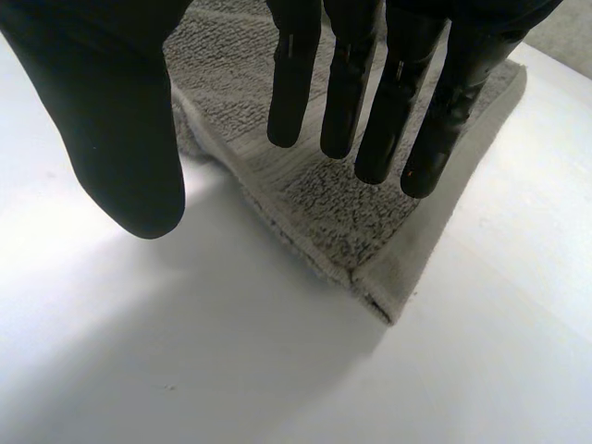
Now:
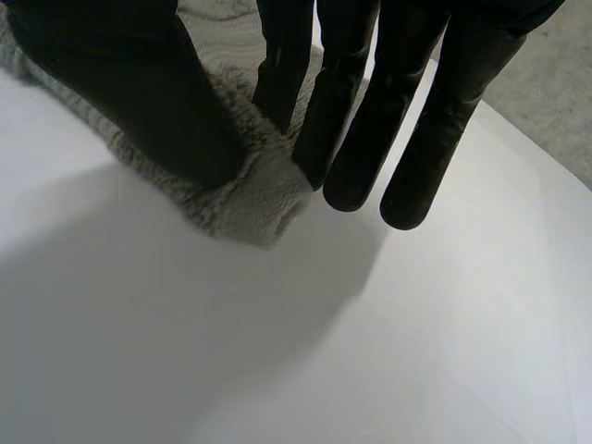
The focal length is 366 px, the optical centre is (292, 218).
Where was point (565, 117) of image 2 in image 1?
out of view
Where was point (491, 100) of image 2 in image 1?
out of view
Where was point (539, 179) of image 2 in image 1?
out of view
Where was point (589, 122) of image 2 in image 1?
out of view
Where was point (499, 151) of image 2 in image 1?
out of view
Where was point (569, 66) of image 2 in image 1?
out of view
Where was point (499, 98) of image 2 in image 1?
out of view
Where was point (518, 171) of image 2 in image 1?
out of view
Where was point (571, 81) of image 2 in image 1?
out of view
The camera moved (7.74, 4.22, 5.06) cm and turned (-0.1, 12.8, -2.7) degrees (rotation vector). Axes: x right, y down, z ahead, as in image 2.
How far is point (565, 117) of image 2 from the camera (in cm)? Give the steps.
Same point in image 1: out of view, so can't triangulate
Estimated depth ≈ 52.5 cm
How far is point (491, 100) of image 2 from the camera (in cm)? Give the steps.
Same point in image 1: out of view, so can't triangulate
Estimated depth ≈ 56.1 cm
